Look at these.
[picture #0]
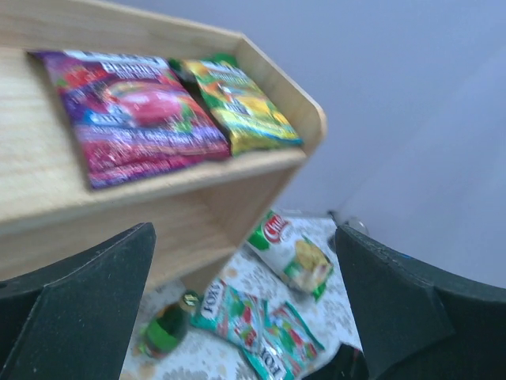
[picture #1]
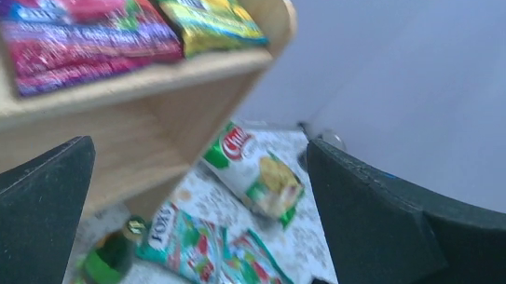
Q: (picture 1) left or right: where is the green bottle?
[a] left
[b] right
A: [a] left
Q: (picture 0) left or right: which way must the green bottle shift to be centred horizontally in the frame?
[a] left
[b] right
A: [b] right
